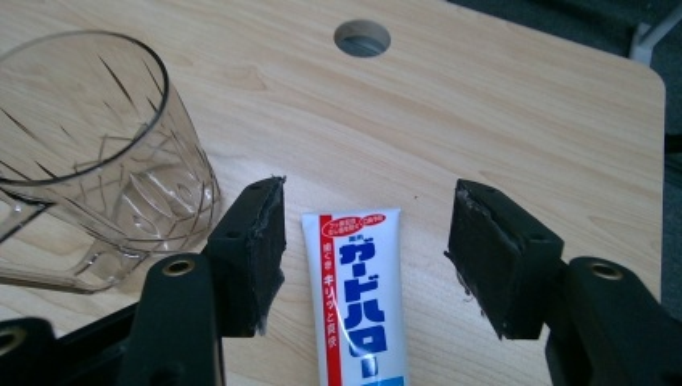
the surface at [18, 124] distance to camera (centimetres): 15.3
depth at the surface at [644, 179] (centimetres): 24.7
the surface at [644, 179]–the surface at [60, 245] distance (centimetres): 38.9
